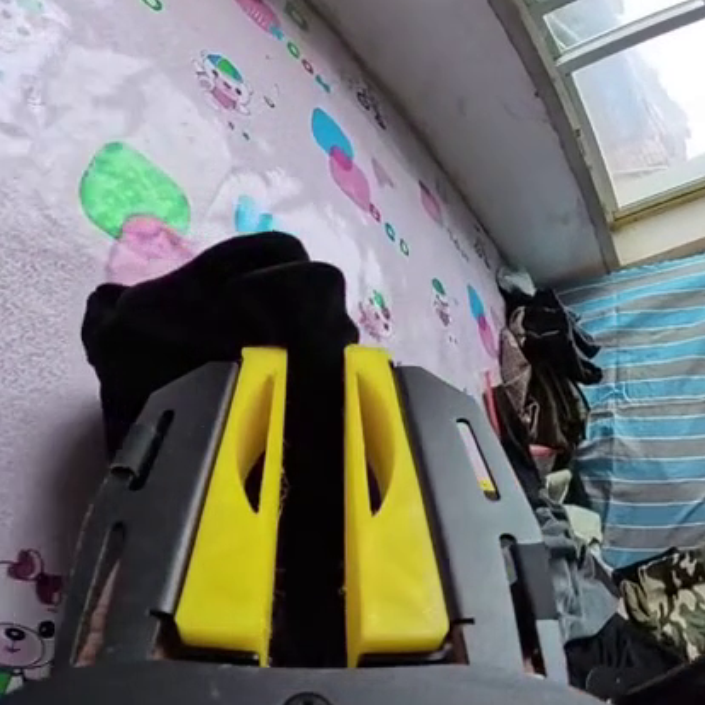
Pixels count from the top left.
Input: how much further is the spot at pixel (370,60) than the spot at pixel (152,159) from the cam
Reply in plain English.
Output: Along the optical axis, the spot at pixel (370,60) is offset behind the spot at pixel (152,159) by 0.87 metres.
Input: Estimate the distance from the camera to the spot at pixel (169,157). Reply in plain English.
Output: In camera coordinates, the spot at pixel (169,157) has a depth of 0.61 metres.
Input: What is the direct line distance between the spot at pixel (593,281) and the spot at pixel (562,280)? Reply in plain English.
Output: Measured point to point, the spot at pixel (593,281) and the spot at pixel (562,280) are 0.16 metres apart.
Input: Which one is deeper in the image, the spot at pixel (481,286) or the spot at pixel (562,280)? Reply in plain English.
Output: Comparing the spot at pixel (481,286) and the spot at pixel (562,280), the more distant object is the spot at pixel (562,280).
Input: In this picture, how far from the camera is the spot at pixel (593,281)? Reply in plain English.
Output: The spot at pixel (593,281) lies at roughly 2.24 metres from the camera.
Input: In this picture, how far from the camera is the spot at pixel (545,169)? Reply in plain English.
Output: In camera coordinates, the spot at pixel (545,169) has a depth of 1.80 metres.
